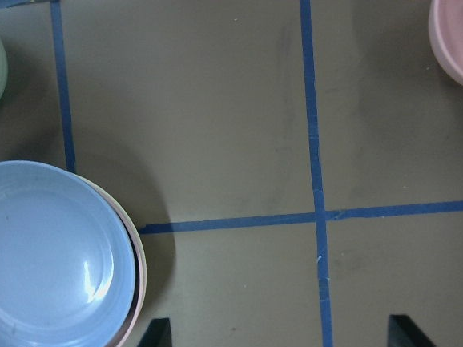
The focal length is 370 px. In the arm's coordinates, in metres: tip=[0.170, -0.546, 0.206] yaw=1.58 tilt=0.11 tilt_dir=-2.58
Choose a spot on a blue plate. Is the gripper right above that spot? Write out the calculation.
Blue plate: pixel (64, 276)
Going straight down, the gripper lands at: (276, 249)
Offset right in the image: about -0.212 m
Offset up in the image: about -0.023 m
Image right, in the arm's axes = (cos(yaw), sin(yaw)) = (cos(1.58), sin(1.58)) = (-0.009, 1.000)
Image up, in the arm's axes = (-sin(yaw), cos(yaw)) = (-1.000, -0.009)
Move = offset right * image right + offset up * image up = -0.212 * (-0.009, 1.000) + (-0.023) * (-1.000, -0.009) = (0.025, -0.212) m
Target = tip + move = (0.170, -0.546) + (0.025, -0.212) = (0.195, -0.758) m
Length of the move = sqrt(0.025^2 + (-0.212)^2) = 0.213 m
Lined up (within 0.02 m)? 0.213 >= 0.02, so no
